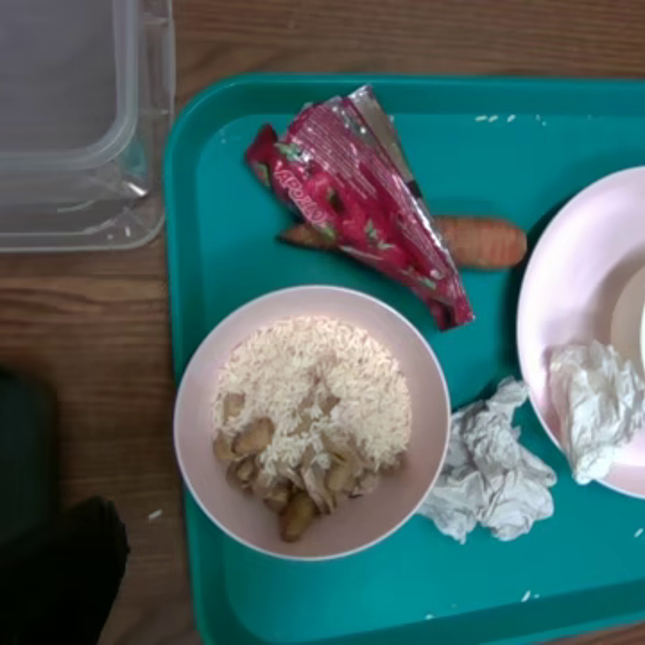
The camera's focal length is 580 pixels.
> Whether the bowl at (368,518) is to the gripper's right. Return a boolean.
false
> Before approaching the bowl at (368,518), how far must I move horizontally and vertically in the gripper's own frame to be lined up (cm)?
You'd move 1.6 cm left and 12.8 cm down.
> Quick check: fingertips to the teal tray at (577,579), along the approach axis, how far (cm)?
Roughly 16.0 cm ahead of the tips.
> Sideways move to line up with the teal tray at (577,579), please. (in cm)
Maybe 9.9 cm right.
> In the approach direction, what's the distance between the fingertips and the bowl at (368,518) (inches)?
Roughly 5.2 in ahead of the tips.
